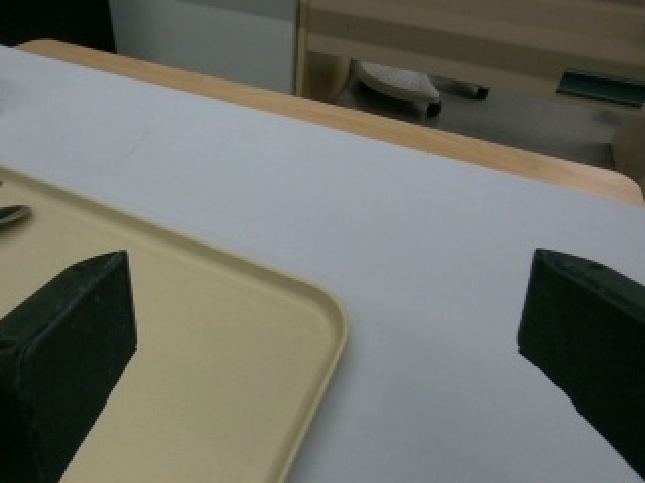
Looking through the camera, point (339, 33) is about 137.8 cm away.
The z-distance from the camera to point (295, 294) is 26.3 cm.
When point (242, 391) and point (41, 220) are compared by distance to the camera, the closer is point (242, 391).
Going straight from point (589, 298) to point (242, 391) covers 17.2 cm.
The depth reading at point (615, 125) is 188.9 cm.
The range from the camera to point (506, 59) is 126.4 cm.
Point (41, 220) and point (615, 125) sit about 217.1 cm from each other.
